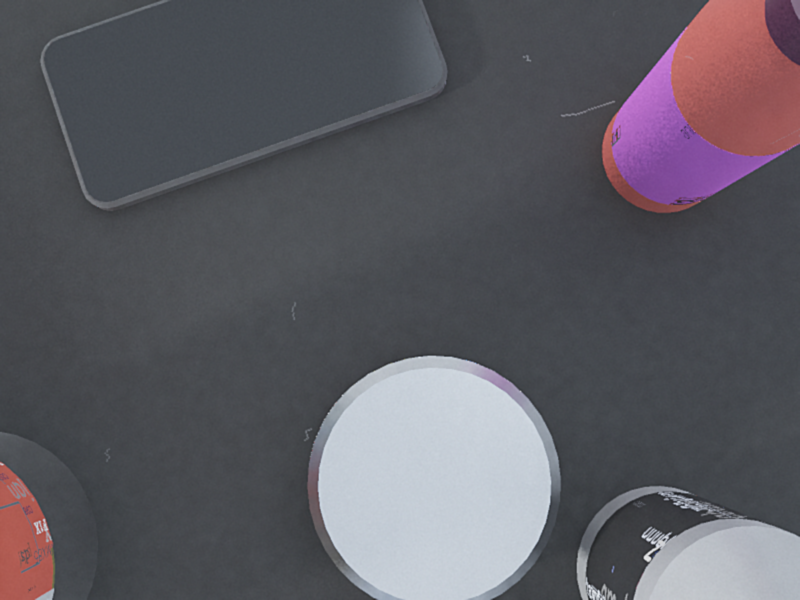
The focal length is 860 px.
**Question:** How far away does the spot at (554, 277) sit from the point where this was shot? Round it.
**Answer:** 33 centimetres

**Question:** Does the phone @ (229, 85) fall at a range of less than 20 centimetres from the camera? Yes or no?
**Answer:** no

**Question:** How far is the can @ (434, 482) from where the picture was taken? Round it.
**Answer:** 28 centimetres

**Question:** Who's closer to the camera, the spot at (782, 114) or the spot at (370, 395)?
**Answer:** the spot at (782, 114)

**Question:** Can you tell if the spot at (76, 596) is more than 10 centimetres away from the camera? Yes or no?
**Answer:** yes

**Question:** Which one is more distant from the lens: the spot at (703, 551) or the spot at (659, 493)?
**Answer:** the spot at (659, 493)

